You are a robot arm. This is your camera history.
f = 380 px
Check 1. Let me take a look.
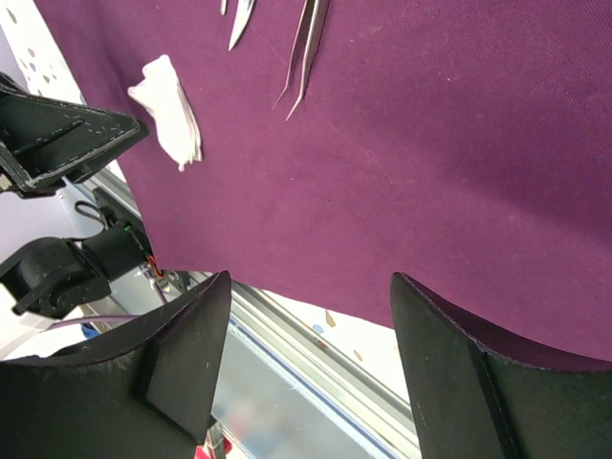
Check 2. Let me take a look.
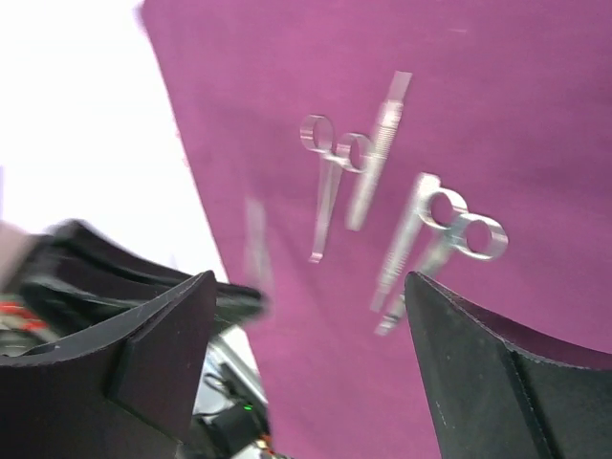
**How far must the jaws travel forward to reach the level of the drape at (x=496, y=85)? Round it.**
~9 cm.

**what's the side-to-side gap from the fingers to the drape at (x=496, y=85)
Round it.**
9 cm right.

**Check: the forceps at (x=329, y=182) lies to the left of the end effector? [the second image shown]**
No.

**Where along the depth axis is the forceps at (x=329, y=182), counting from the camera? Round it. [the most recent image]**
~30 cm.

